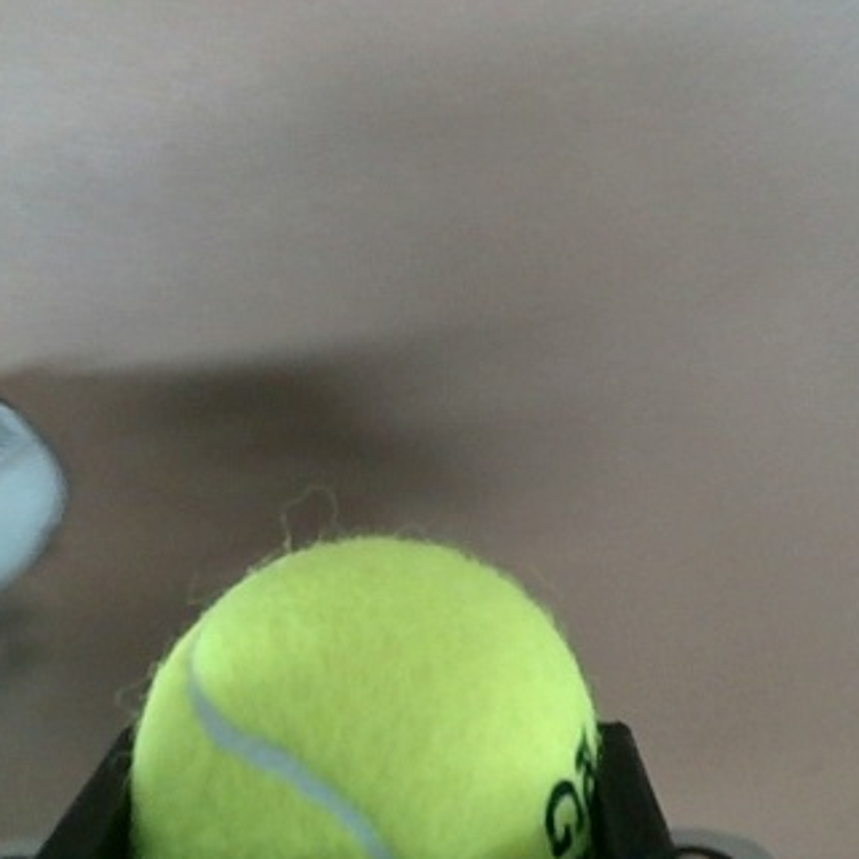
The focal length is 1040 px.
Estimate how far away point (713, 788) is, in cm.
38.1
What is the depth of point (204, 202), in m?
0.34
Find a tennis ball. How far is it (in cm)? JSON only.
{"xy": [367, 739], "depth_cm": 11.7}
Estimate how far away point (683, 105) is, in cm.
30.2
